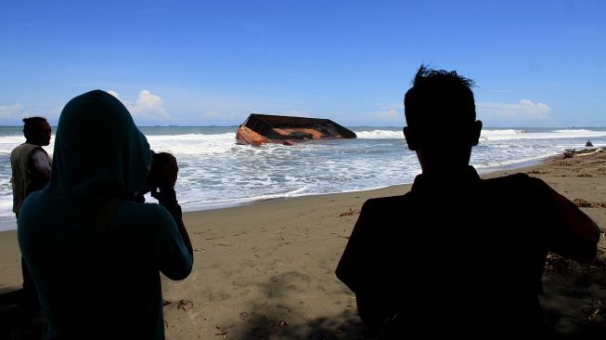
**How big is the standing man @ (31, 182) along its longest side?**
5.2 feet

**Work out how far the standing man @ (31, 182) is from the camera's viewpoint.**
14.5 feet

